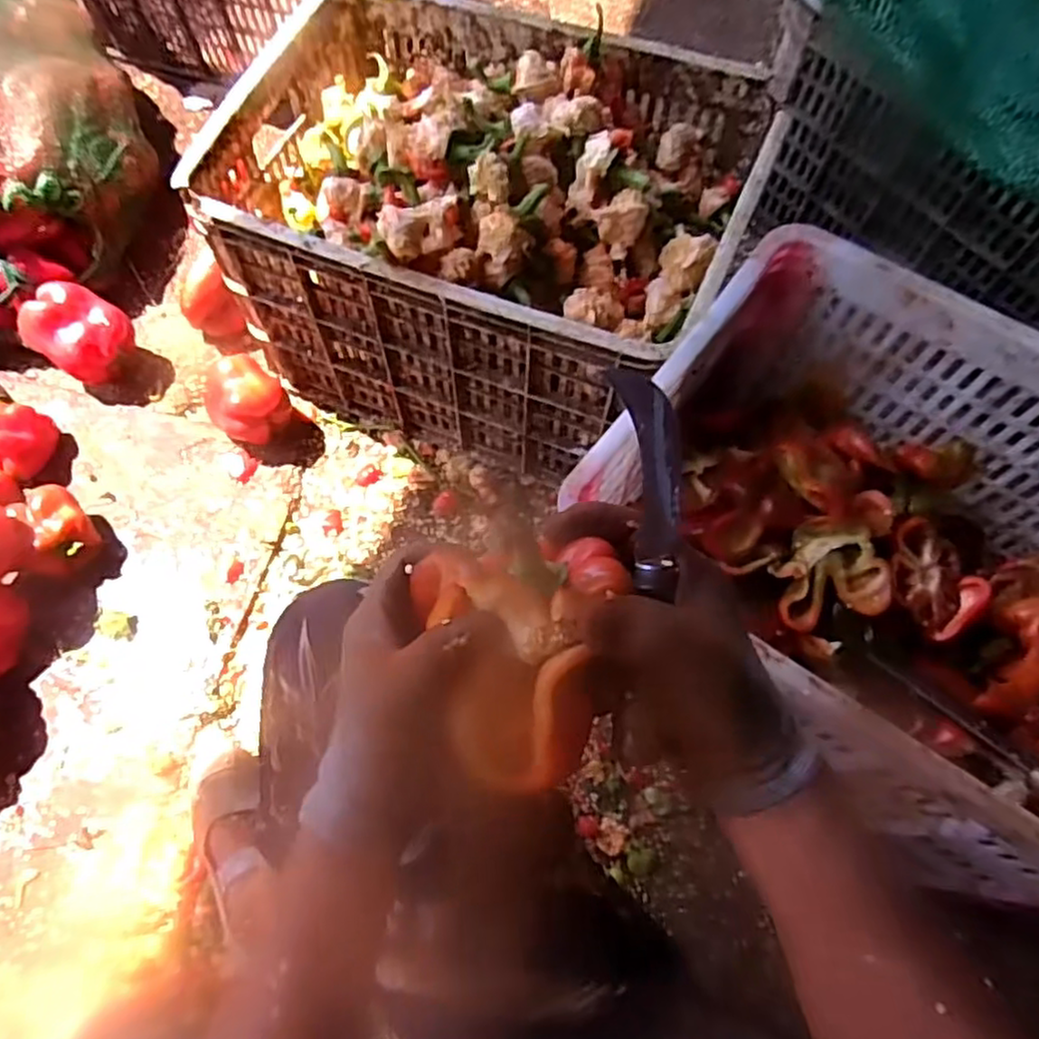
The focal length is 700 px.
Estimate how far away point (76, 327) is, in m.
0.857
